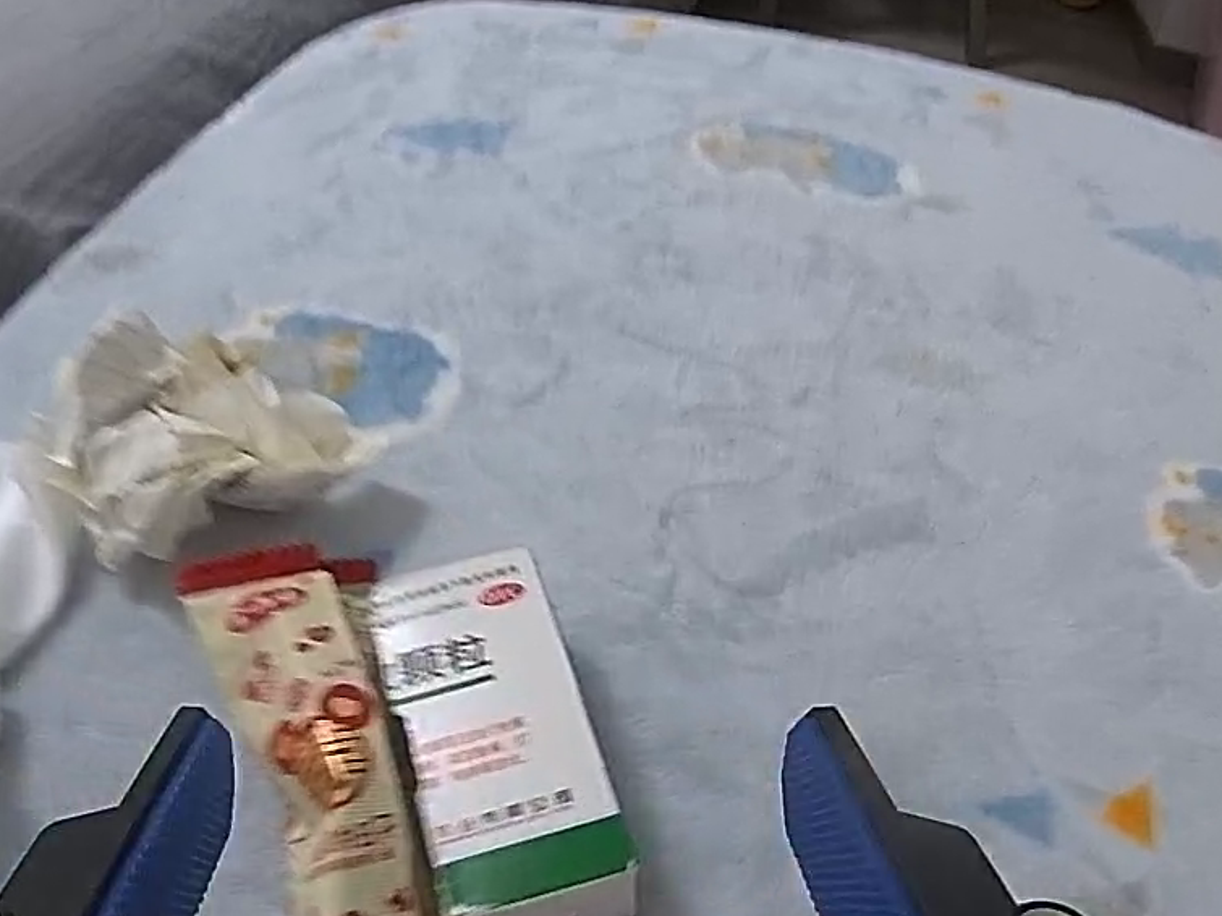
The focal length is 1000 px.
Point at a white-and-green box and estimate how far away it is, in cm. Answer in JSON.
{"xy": [518, 740], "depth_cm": 19.1}
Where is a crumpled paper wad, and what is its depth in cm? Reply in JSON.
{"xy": [201, 432], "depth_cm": 24.6}
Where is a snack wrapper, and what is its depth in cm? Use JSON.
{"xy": [347, 821], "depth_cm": 17.6}
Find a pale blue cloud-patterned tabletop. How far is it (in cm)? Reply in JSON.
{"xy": [907, 400], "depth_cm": 27.9}
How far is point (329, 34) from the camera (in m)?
0.518
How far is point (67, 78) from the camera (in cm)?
42.4
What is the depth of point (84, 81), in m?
0.424
